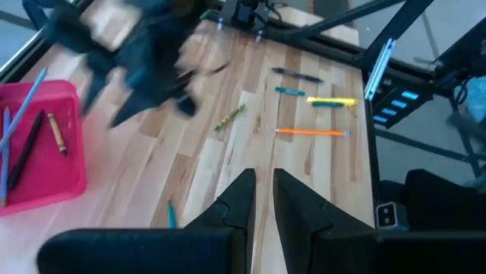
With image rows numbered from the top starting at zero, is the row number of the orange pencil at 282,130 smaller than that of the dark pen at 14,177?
yes
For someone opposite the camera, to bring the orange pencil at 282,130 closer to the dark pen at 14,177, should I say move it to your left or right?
right
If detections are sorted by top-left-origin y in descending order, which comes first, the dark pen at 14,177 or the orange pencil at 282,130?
the dark pen
